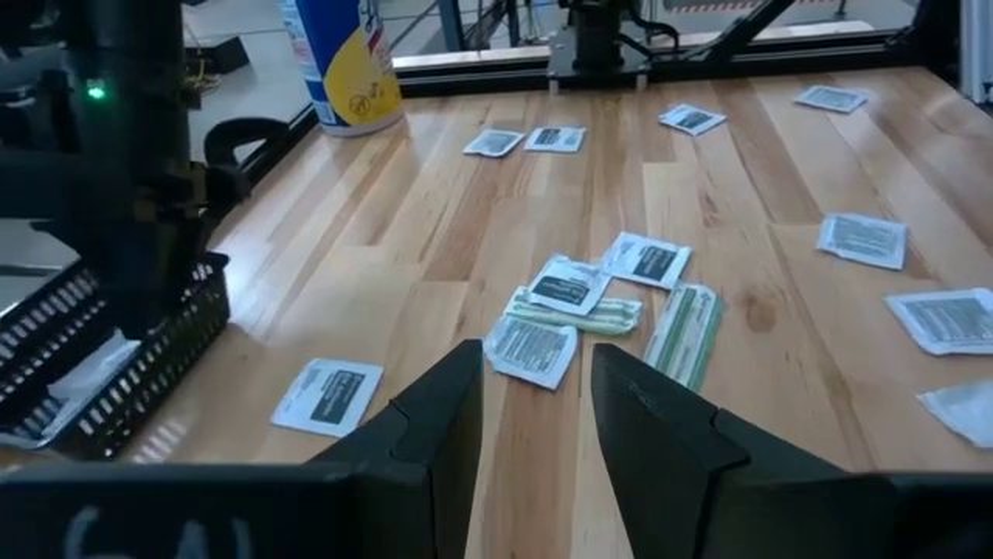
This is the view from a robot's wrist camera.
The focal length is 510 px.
Q1. Distance from the end of the fingers to the thin white packet at (860, 238), please. Give it in cm. No need to be exact.
A1. Around 37 cm to the thin white packet at (860, 238).

Q2. Current distance from fingertips to the plain white packet at (570, 281), in cm? No need to be exact.
A2. Estimated at 27 cm.

